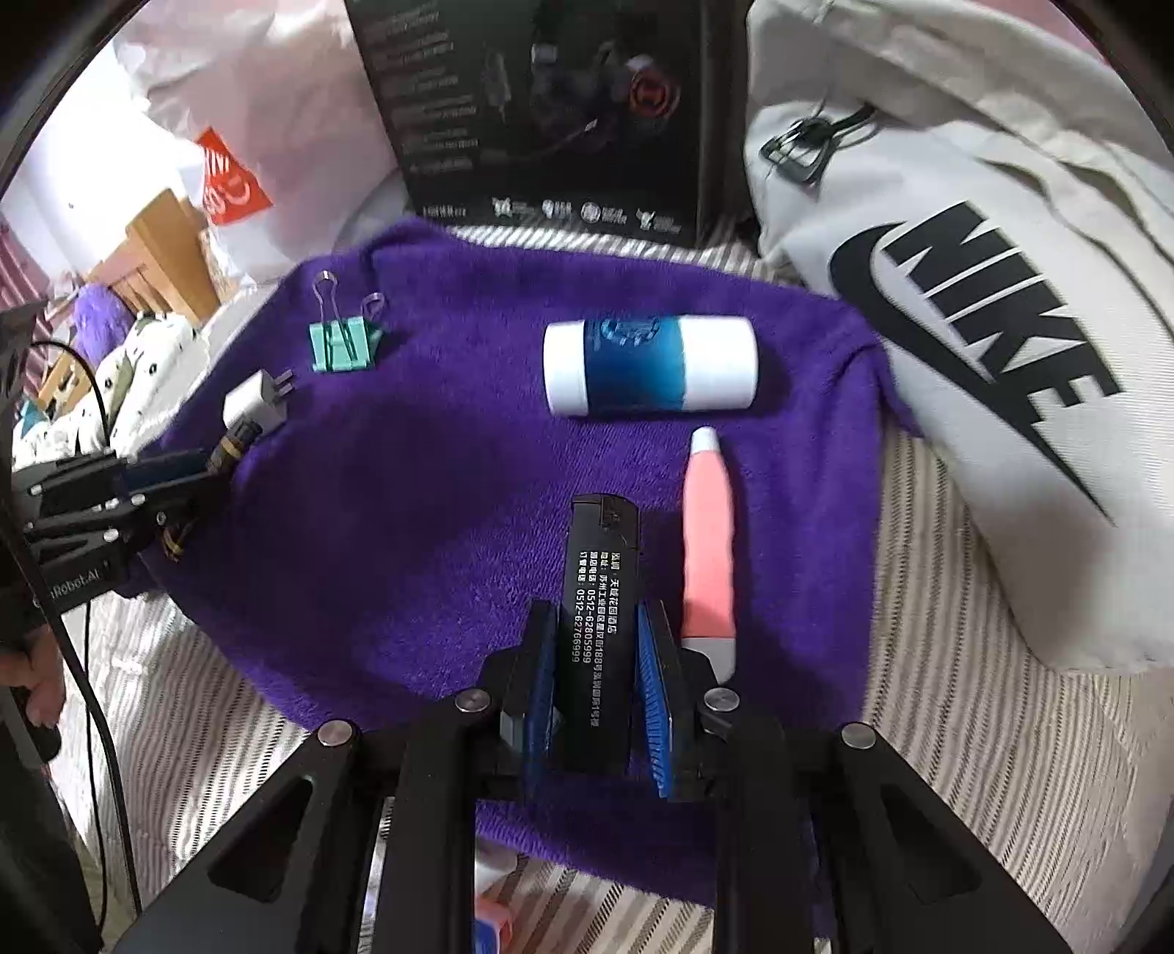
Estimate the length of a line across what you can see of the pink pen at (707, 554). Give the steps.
Physical span ≈ 1.5 cm
Edges: (684, 554), (733, 555)
Span in the image = sqrt((733 - 684)^2 + (555 - 554)^2) = 49 px
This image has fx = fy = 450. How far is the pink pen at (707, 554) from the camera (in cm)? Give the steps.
Depth = focal length * physical span / span in the image = 450 * 1.5 / 49 = 13.8 cm
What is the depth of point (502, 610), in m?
0.146
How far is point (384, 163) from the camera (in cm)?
22.9
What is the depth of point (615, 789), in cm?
11.4
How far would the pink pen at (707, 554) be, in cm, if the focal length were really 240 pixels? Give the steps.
Depth = focal length * physical span / span in the image = 240 * 1.5 / 49 = 7.3 cm
